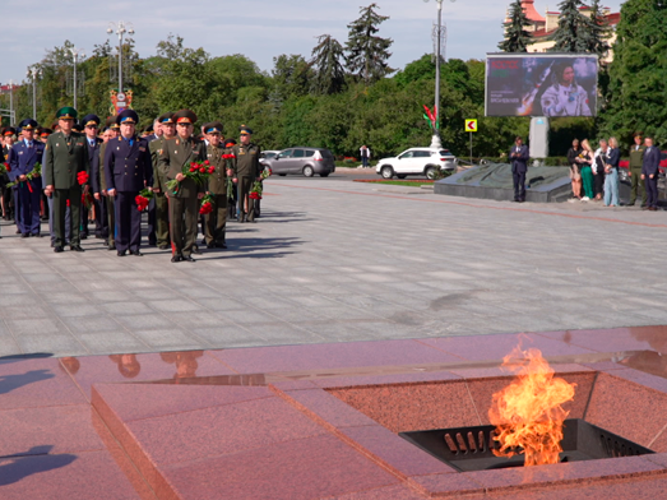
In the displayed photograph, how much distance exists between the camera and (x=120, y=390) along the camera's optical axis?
15.6ft

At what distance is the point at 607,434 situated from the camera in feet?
15.5

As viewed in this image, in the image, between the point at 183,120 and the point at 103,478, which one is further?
the point at 183,120

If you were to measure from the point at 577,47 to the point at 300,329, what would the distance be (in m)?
78.3

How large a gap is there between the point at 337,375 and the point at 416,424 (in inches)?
23.8

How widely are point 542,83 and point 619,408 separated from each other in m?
37.0

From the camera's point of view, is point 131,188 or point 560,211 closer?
point 131,188

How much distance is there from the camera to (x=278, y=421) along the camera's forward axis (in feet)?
13.6

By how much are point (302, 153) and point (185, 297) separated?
128 feet

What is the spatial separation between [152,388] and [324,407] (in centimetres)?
111

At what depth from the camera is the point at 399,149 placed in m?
55.4

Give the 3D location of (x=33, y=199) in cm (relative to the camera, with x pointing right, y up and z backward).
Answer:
(-512, 86, -1459)

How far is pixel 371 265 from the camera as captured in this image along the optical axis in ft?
36.8

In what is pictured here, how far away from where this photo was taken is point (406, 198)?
27.8 m

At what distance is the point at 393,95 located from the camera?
187 ft

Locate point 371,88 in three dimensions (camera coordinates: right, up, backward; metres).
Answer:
(2.92, 12.33, -66.13)

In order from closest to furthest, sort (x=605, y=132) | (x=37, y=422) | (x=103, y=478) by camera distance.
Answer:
(x=103, y=478)
(x=37, y=422)
(x=605, y=132)

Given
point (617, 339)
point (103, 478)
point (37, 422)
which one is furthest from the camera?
point (617, 339)

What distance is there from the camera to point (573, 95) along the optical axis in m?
39.8

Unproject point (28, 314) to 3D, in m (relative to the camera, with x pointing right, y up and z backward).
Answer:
(-2.74, -0.58, -7.69)

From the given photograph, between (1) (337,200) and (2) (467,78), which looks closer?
(1) (337,200)

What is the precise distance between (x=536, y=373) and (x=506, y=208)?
1853 cm

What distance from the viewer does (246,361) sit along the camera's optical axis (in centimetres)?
597
